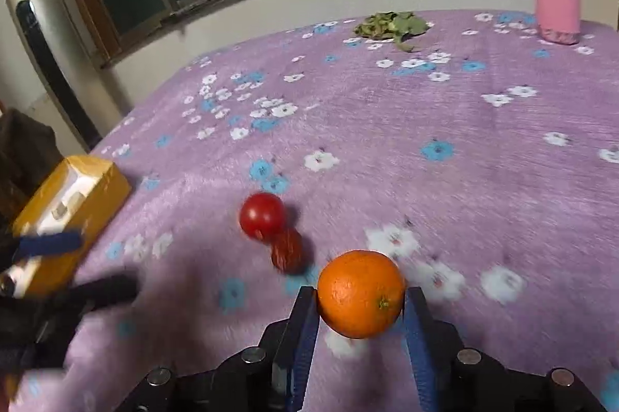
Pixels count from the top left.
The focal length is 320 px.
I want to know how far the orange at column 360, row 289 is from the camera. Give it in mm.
Roughly 110 millimeters.
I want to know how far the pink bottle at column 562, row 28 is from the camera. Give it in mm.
Roughly 298 millimeters.
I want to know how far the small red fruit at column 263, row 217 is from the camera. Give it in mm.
Roughly 177 millimeters.
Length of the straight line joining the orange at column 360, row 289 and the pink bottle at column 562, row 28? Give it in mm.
Close to 422 millimeters.
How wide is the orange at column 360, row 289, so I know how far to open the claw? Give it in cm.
My estimate is 3.2 centimeters.
